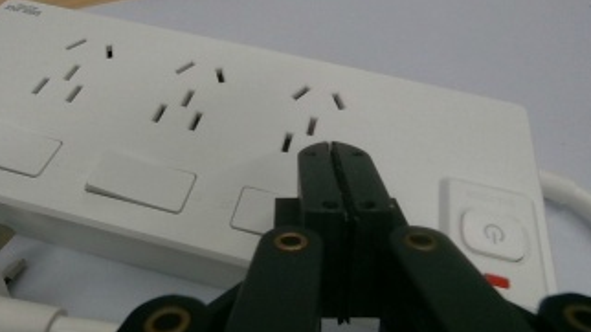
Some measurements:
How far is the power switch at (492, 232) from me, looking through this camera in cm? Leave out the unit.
11.3

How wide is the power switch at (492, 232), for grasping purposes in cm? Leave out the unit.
1.8

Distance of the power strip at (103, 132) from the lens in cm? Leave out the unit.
12.7

